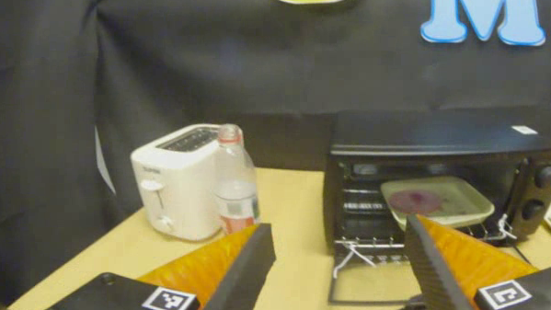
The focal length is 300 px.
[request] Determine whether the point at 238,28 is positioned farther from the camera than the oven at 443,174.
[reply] Yep.
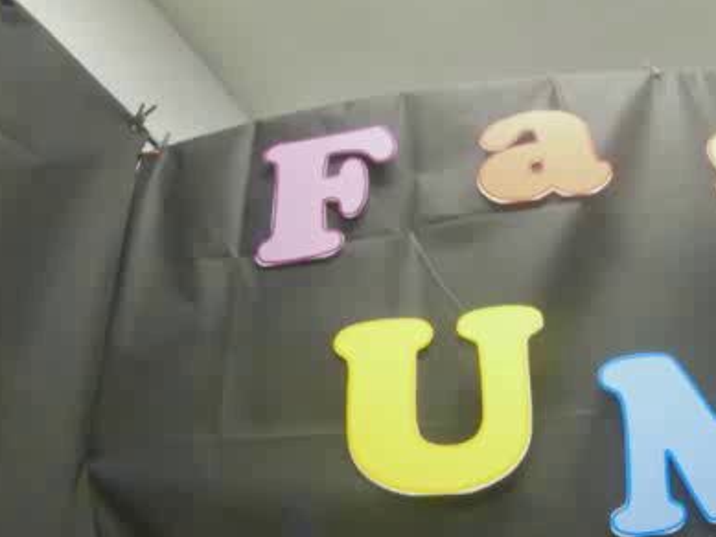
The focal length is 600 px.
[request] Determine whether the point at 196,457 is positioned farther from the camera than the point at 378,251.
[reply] Nope.
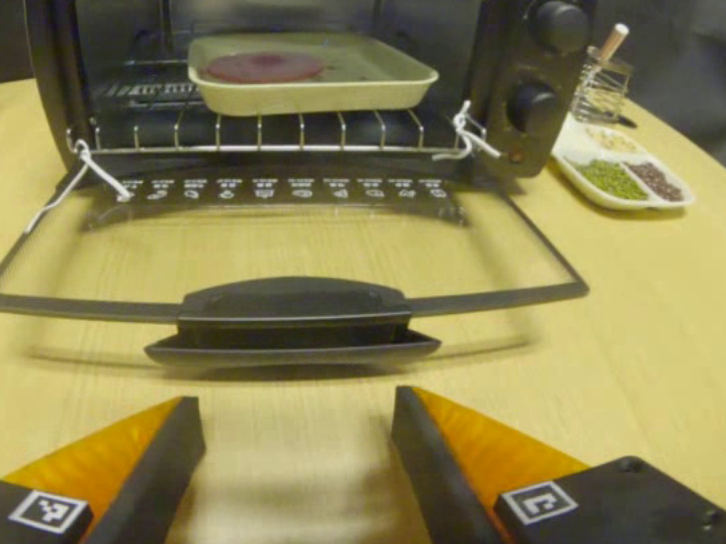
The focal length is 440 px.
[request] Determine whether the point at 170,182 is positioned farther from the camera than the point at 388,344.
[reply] Yep.
